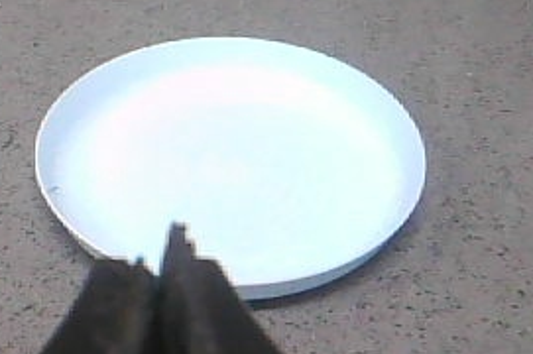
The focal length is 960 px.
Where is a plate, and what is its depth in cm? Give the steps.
Location: (266, 146)
Opposite edges: (51, 108), (410, 212)
Apparent size = √((410 − 51)² + (212 − 108)²) = 374 px
Real size ≈ 18.0 cm
Distance from the camera = focal length × real size ÷ apparent size = 960 × 18.0 ÷ 374 = 46.2 cm
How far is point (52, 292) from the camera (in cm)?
41.1
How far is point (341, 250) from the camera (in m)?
0.420
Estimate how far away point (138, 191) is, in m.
0.460
